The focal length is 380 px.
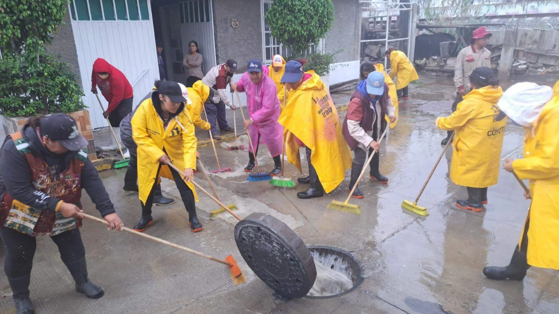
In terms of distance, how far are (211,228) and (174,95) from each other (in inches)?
60.1

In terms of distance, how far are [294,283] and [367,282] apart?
0.85 m

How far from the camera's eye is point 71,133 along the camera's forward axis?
2.50 meters

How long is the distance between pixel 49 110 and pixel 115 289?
3.44 meters

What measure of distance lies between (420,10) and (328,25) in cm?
1375

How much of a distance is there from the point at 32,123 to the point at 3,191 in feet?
2.77

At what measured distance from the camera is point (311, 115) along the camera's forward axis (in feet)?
15.3

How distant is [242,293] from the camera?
312 cm

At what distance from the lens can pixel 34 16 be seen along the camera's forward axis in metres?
5.02

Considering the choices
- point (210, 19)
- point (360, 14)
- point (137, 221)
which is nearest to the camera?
point (137, 221)

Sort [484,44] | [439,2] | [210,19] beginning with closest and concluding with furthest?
[484,44]
[210,19]
[439,2]

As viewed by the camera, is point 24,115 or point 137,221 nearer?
point 137,221

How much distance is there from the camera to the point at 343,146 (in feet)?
16.4

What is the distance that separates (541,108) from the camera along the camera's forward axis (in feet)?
8.46

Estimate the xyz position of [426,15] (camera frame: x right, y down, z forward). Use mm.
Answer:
(7807, -7541, 20328)

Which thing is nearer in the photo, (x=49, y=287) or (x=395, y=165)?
(x=49, y=287)

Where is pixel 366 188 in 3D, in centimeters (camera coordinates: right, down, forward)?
(118, 43, 520)

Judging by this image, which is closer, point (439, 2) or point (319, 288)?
point (319, 288)

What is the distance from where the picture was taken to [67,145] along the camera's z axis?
248 cm

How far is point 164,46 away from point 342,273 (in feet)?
29.1

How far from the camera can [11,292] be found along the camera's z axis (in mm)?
3148

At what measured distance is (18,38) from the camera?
5.25 metres

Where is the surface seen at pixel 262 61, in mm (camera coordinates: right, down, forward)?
(-446, -2492, 9906)
